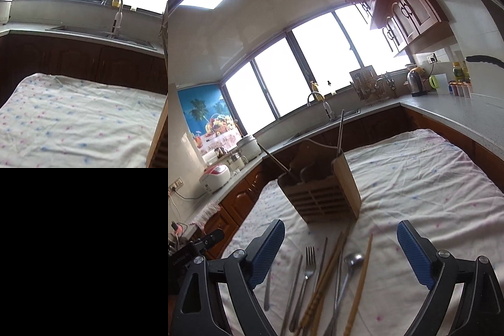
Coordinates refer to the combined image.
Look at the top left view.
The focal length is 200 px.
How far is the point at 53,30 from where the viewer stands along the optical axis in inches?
60.30

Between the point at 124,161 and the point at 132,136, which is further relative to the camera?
the point at 132,136

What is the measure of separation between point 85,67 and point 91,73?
63 millimetres

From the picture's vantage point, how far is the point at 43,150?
14.59 inches

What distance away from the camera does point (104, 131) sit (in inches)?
17.78

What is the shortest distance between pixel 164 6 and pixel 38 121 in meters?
1.839

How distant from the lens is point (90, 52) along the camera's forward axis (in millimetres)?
1421

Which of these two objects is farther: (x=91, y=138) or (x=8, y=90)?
(x=8, y=90)

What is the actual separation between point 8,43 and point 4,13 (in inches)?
19.01

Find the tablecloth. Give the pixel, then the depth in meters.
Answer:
(46, 131), 0.430 meters

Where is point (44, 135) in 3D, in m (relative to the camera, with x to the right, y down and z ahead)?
(-0.089, 0.106, 0.416)

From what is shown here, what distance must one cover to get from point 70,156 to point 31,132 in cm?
11.3

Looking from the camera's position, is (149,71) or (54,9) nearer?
(149,71)

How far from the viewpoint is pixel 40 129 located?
0.432 m

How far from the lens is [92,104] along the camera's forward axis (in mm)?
567

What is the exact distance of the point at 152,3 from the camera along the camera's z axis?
1.816 metres

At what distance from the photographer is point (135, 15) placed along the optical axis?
5.917 ft

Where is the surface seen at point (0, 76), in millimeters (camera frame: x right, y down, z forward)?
(-684, -96, 1513)
